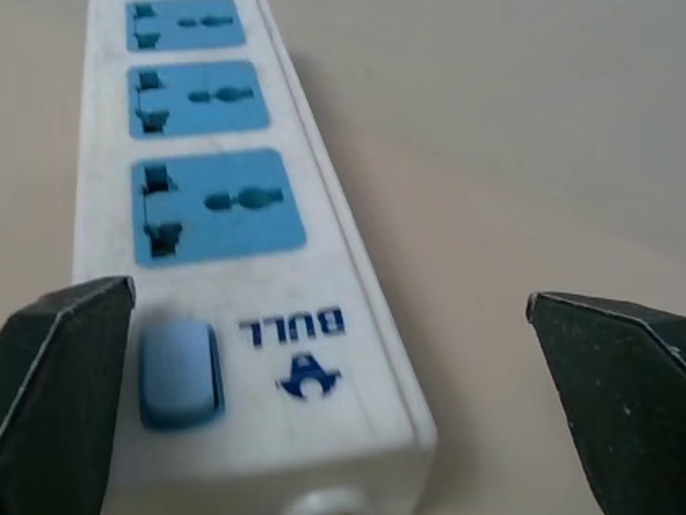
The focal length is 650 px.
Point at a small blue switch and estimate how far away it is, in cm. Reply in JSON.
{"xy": [182, 388], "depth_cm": 9.6}
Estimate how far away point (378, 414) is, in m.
0.10
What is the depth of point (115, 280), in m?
0.10
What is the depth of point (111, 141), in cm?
14.6
